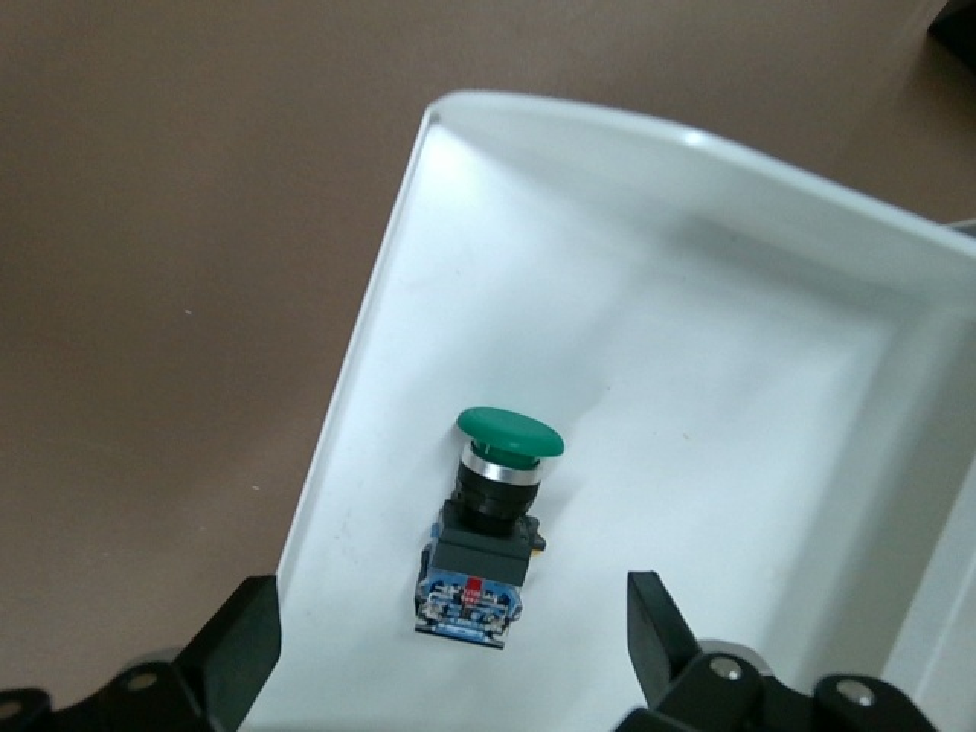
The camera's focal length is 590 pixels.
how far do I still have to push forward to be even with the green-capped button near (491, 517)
1.6 inches.
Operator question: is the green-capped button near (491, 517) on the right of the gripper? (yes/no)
Yes.
